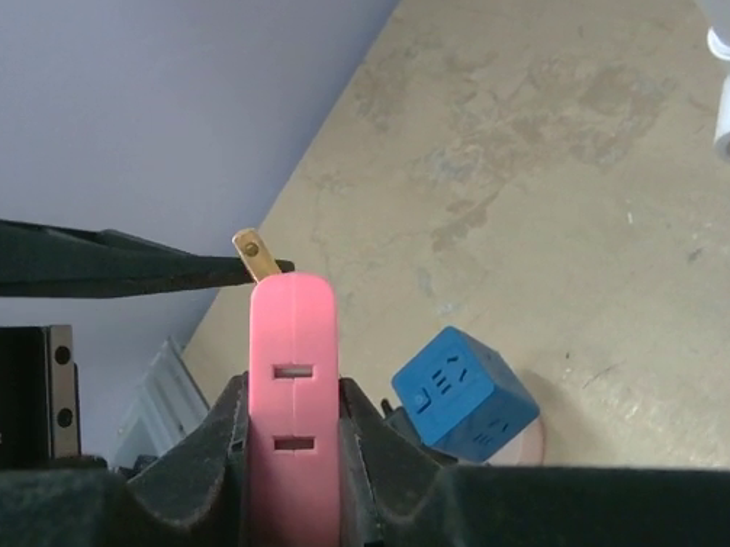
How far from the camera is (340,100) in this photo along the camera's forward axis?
30.35 inches

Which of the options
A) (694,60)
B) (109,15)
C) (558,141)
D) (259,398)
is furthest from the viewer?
(109,15)

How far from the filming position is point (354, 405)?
0.110 m

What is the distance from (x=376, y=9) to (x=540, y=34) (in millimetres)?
270

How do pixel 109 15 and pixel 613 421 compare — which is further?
pixel 109 15

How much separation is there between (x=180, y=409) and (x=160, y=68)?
39.8 cm

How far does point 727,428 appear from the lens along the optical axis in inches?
14.84

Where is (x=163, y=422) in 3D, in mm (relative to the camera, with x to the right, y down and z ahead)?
(-250, 184, 761)

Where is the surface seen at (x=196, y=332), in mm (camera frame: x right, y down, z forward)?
(-217, 76, 794)

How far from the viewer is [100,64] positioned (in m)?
0.640

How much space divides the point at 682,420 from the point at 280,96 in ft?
1.841

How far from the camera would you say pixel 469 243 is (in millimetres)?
552

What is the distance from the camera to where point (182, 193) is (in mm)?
745

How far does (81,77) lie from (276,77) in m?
0.225

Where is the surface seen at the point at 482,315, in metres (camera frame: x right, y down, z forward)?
(0.092, 0.033, 0.516)

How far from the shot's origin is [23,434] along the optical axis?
0.190 metres

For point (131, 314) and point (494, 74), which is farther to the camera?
point (131, 314)

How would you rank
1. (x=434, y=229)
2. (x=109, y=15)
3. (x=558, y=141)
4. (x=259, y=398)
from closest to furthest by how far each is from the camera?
(x=259, y=398) → (x=558, y=141) → (x=434, y=229) → (x=109, y=15)

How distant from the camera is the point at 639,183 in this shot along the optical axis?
46.8cm

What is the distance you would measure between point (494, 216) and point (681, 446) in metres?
0.229

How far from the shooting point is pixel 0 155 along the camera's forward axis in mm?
622

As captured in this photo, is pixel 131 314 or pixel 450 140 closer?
pixel 450 140

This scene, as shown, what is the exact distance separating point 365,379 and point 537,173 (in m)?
0.232
